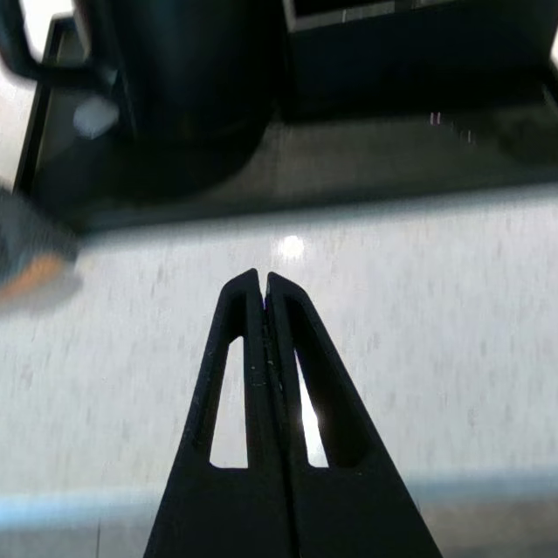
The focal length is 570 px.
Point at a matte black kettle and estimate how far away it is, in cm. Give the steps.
Position in the image: (183, 59)
Edges: (12, 71), (278, 71)
Size in the image = 278 − 12 = 266 px
True size ≈ 17.1 cm
Distance from the camera = focal length × true size / size in the image = 570 × 17.1 / 266 = 36.6 cm
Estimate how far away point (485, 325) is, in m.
0.29
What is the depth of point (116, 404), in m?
0.30
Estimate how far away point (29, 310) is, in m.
0.34
